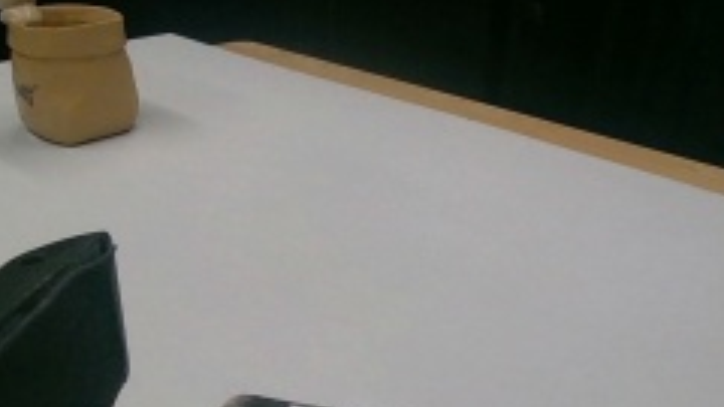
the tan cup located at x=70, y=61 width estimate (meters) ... 0.07
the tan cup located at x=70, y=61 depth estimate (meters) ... 0.41
